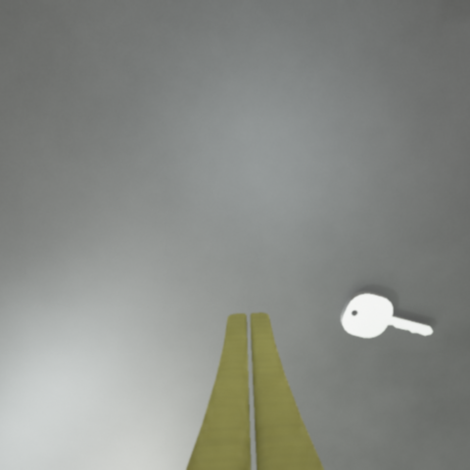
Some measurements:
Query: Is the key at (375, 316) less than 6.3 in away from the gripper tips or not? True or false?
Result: true
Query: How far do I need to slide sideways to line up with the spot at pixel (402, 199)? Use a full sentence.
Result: Compared with the fingertips, the spot at pixel (402, 199) sits off to the side by 3.1 in right.
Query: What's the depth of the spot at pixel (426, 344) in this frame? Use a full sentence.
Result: The spot at pixel (426, 344) appears at a camera distance of 7.9 in.
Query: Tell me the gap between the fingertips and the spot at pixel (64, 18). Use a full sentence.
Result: The spot at pixel (64, 18) sits 5.6 in from the gripper's fingertips.
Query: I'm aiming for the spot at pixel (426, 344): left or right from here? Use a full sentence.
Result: Relative to the end effector, the spot at pixel (426, 344) falls on the right.
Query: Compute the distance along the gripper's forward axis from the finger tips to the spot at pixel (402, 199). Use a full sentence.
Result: The fingertips would come level with the spot at pixel (402, 199) after a forward move of 2.8 in.
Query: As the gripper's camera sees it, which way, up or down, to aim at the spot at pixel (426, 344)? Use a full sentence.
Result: In the gripper's camera frame, the direction toward the spot at pixel (426, 344) is down.
